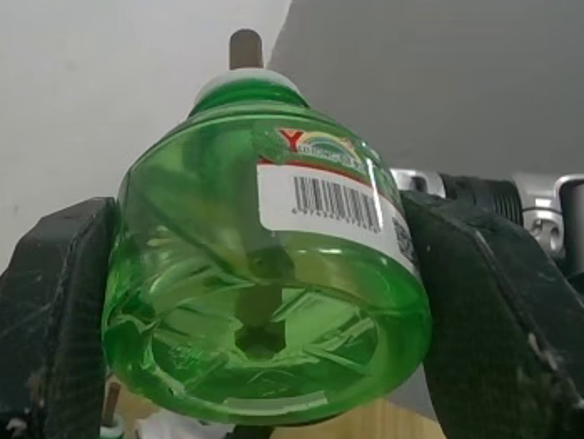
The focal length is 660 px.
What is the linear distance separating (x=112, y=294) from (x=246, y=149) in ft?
0.085

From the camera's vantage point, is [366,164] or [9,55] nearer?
[366,164]

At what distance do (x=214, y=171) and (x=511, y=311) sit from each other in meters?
0.039

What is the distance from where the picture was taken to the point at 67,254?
0.248 feet

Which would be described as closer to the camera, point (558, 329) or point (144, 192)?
point (558, 329)

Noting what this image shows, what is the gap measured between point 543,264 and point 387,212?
2.0 cm

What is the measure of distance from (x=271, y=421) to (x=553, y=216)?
23.8cm

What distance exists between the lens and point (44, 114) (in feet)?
1.058

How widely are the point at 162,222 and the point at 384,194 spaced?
0.030 metres

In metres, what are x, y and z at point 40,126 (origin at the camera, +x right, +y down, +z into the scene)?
(-0.130, -0.048, 0.324)

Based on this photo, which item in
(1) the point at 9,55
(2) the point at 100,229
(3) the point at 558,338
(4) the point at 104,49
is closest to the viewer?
(3) the point at 558,338

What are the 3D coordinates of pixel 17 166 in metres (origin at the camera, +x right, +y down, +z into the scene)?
(-0.139, -0.027, 0.316)

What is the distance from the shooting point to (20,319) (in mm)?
65

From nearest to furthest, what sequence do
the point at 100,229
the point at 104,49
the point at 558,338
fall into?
the point at 558,338 → the point at 100,229 → the point at 104,49

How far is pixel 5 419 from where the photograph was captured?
0.057 metres

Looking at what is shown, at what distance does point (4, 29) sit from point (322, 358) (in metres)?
0.231

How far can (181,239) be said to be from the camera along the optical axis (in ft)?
0.267

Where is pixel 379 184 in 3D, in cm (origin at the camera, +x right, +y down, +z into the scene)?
(1.2, -0.5, 9.3)

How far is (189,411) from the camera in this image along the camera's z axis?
94 mm

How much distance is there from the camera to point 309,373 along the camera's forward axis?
92 millimetres

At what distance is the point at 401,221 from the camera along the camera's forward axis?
0.301ft

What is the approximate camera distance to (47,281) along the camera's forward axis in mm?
70

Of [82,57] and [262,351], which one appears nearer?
[262,351]
